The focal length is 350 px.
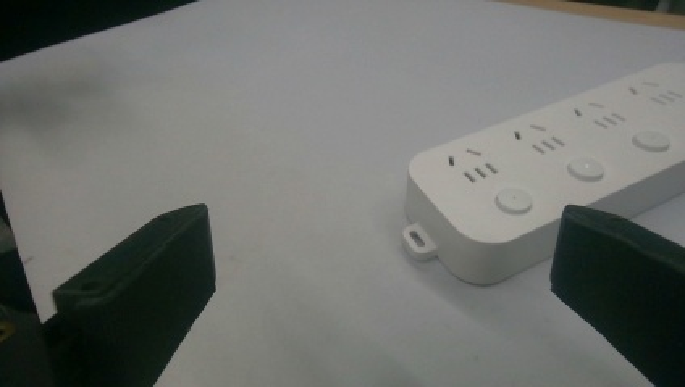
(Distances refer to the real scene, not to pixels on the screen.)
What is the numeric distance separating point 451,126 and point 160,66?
0.32m

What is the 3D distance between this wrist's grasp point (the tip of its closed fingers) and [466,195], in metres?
0.07

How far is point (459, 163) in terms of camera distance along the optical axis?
0.17 metres

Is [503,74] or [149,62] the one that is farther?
[149,62]

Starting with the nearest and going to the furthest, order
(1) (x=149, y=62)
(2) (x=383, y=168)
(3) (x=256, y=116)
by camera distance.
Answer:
(2) (x=383, y=168) → (3) (x=256, y=116) → (1) (x=149, y=62)

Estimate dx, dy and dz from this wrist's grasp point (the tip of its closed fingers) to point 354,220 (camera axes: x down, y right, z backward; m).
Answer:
(0.009, -0.002, -0.085)

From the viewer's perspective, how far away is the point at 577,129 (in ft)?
0.60

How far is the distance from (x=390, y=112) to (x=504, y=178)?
130mm

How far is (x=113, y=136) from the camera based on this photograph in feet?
0.95

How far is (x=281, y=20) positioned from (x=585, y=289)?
0.48 m

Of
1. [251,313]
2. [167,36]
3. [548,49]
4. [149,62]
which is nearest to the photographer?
[251,313]

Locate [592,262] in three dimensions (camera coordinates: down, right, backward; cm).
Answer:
(1.5, 5.5, -7.7)

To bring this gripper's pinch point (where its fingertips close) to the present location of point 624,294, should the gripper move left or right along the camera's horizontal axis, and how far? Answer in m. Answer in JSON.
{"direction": "right", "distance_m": 0.049}

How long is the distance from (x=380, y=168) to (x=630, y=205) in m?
0.13

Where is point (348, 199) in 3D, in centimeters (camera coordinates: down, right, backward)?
(0.4, 0.4, -21.0)

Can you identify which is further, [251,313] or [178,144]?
[178,144]

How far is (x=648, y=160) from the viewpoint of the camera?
0.16 m

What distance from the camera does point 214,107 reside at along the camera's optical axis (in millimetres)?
309

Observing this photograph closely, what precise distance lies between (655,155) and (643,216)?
32 millimetres

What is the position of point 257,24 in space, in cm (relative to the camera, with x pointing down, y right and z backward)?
(-22.0, -11.0, -45.6)

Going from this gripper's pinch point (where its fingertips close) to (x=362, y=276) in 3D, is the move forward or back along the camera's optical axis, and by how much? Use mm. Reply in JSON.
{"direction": "forward", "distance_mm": 58}

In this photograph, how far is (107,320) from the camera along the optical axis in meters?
0.05

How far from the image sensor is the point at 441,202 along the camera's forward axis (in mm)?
157

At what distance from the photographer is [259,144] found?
26.0cm

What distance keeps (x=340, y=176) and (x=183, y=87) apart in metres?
0.22

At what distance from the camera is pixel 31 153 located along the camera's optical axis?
0.924ft

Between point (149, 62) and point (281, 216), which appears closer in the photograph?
point (281, 216)
